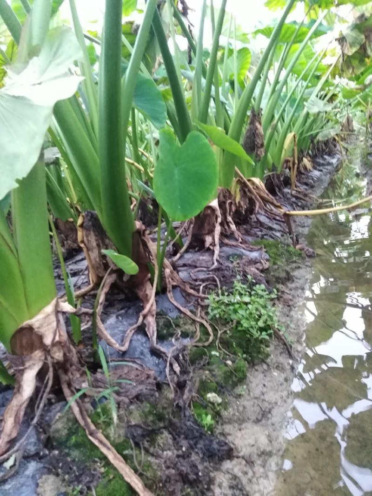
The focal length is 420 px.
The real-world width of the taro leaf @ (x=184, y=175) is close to 12.3 cm.
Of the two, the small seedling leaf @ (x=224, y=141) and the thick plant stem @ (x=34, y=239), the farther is the small seedling leaf.
